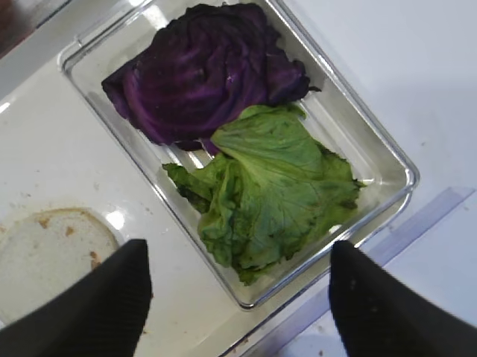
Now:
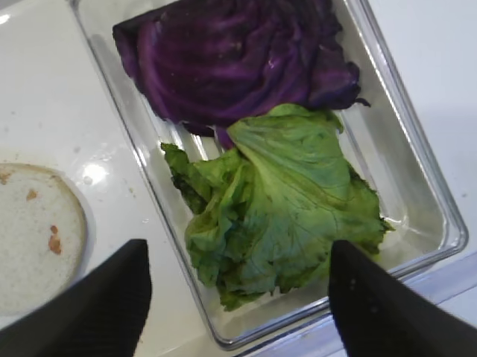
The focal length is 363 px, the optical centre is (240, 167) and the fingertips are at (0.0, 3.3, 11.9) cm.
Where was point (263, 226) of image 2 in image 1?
[258, 207]
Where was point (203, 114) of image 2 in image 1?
[189, 132]
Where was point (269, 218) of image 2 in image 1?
[260, 200]
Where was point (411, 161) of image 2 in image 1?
[368, 128]
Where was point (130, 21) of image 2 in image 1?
[113, 75]
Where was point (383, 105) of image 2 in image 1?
[331, 88]
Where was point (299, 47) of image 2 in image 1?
[249, 59]
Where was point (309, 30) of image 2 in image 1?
[254, 44]
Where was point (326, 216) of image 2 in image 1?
[306, 187]
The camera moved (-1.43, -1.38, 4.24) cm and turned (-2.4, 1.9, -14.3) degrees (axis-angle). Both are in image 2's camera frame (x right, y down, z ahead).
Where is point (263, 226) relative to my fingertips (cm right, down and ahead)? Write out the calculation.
In image 1: (258, 207)
Lens distortion: small
With the camera's turn undone = (258, 207) rotated by (2.4, -1.9, 14.3) degrees = (238, 194)
Disparity in y = 194 - 226 = -32 px
Pixels from centre = 194 - 167 = 27 px
Depth = (focal length × move down - pixels from centre × move ahead) / disparity = (363 × (-1.38) - 27 × 4.24) / (-32) = (-500.94 - 114.48) / (-32) = -615.42 / (-32) = 19.2 cm
Right of the camera = (x - centre x) × depth / focal length = (263 - 240) × 19.2 / 363 = 1.2 cm
Down from the camera = (y - centre y) × depth / focal length = (226 - 167) × 19.2 / 363 = 3.1 cm
Offset = (right, down, depth) - fingertips = (1.2, 3.1, 19.2) - (0.0, 3.3, 11.9) = (1.2, -0.2, 7.3) cm
Would the fingertips close on that exact spot? no
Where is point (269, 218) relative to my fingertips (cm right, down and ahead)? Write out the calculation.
In image 1: (260, 200)
Lens distortion: small
With the camera's turn undone = (260, 200) rotated by (2.4, -1.9, 14.3) degrees = (241, 187)
Disparity in y = 187 - 218 = -31 px
Pixels from centre = 187 - 167 = 20 px
Depth = (focal length × move down - pixels from centre × move ahead) / disparity = (363 × (-1.38) - 20 × 4.24) / (-31) = (-500.94 - 84.8) / (-31) = -585.74 / (-31) = 18.9 cm
Right of the camera = (x - centre x) × depth / focal length = (269 - 240) × 18.9 / 363 = 1.5 cm
Down from the camera = (y - centre y) × depth / focal length = (218 - 167) × 18.9 / 363 = 2.7 cm
Offset = (right, down, depth) - fingertips = (1.5, 2.7, 18.9) - (0.0, 3.3, 11.9) = (1.5, -0.6, 7.0) cm
Would the fingertips close on that exact spot? no
